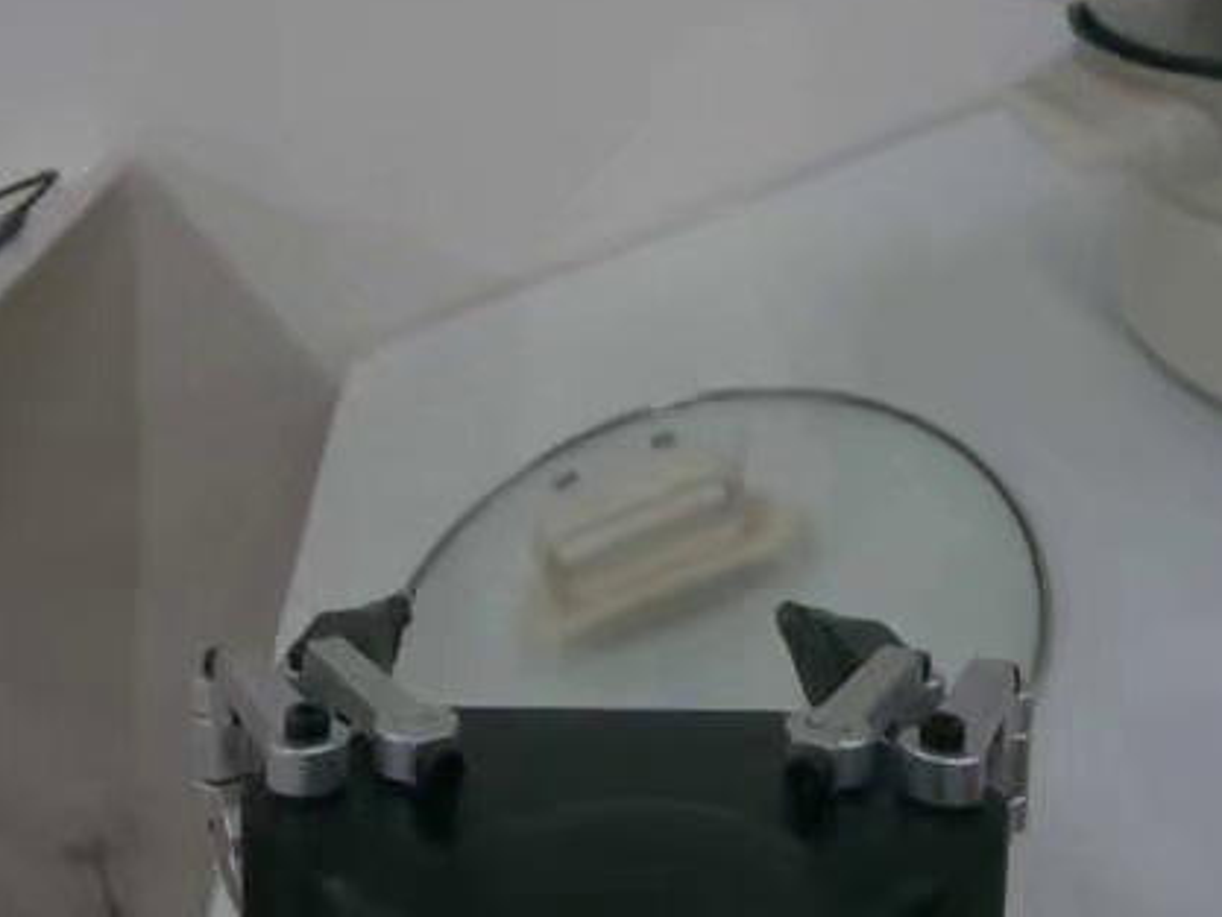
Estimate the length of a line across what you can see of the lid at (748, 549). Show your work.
Actual size ≈ 27.2 cm
Edges: (435, 549), (1035, 549)
Apparent size = 1035 − 435 = 600 px
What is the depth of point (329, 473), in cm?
60.5
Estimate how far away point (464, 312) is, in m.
0.72
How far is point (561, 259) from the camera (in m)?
0.71
